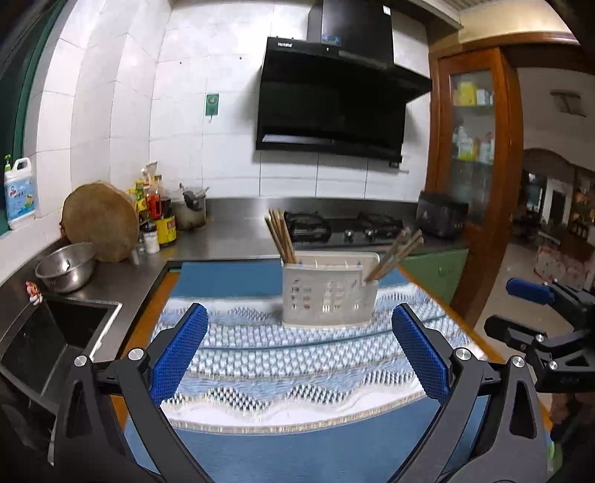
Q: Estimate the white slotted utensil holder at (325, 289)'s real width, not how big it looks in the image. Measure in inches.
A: around 7.4 inches
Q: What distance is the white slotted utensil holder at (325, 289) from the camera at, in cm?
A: around 41.7 centimeters
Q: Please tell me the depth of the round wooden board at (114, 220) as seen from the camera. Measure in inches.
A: around 23.9 inches
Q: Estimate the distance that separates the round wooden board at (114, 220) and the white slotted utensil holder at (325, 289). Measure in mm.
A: around 739 millimeters
